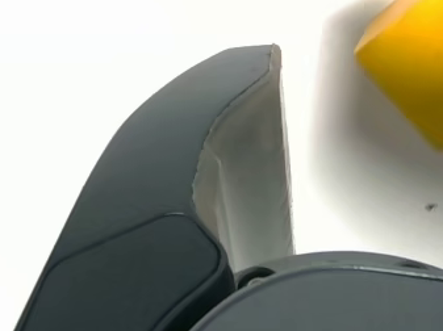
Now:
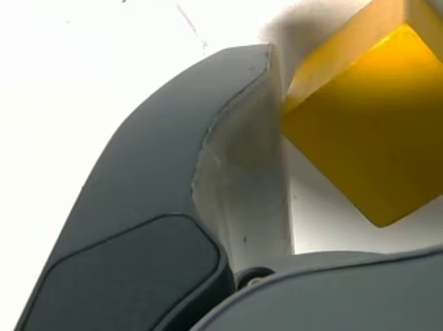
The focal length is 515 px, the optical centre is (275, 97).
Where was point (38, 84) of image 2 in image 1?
[140, 46]
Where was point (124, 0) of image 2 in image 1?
out of view
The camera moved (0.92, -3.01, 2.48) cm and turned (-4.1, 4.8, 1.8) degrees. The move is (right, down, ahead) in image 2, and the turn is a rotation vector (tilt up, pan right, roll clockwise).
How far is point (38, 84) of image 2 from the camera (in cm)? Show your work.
Match in image 1: (140, 46)
Lens distortion: small
Corrected for the turn = (140, 46) rotated by (4.1, -4.8, -1.8) degrees = (89, 12)
Disparity in y = 12 - 84 = -72 px
Pixels from centre = 12 - 97 = -85 px
Depth = (focal length * move down - pixels from centre * move ahead) / disparity = (515 * (-3.01) - (-85) * 2.48) / (-72) = (-1550.15 - (-210.8)) / (-72) = -1339.35 / (-72) = 18.6 cm
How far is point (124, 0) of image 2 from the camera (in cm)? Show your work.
Match in image 1: out of view, so can't triangulate
Estimated depth ~ 16.0 cm
